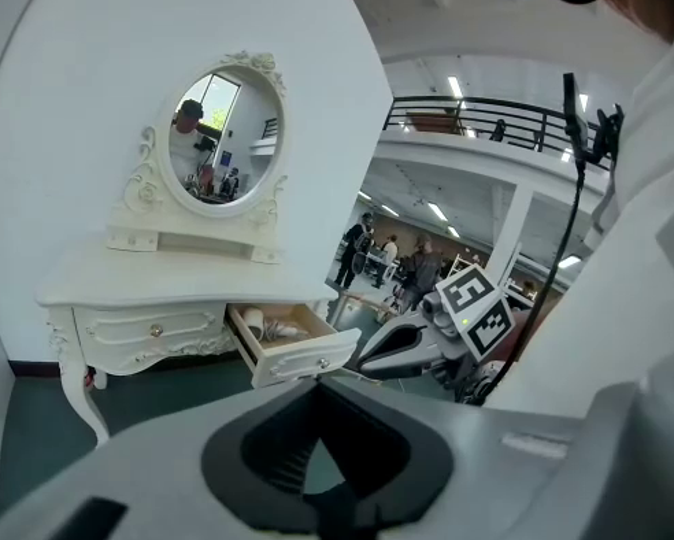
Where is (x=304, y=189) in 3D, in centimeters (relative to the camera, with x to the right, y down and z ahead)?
(-17.2, -44.8, 110.3)

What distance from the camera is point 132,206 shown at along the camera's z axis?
0.532 metres

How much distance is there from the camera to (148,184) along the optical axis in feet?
1.810

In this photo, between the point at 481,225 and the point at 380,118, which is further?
the point at 481,225

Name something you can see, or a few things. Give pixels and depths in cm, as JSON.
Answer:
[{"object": "drawer", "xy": [303, 359], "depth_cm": 56.5}]

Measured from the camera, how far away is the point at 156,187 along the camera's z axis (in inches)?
22.76

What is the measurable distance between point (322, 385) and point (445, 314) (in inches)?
8.25

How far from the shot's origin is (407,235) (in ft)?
16.097

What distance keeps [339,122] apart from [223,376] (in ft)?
5.644

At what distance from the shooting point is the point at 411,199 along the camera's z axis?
469.1cm

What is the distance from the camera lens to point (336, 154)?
1.161m

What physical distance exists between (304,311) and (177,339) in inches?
19.19

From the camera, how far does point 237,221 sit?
0.875 m

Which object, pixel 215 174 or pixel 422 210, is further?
pixel 422 210

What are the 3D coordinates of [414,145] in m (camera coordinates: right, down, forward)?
(1.213, -1.896, 2.889)

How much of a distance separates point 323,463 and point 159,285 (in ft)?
3.870

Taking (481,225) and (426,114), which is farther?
(481,225)

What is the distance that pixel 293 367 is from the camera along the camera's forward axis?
0.551 meters
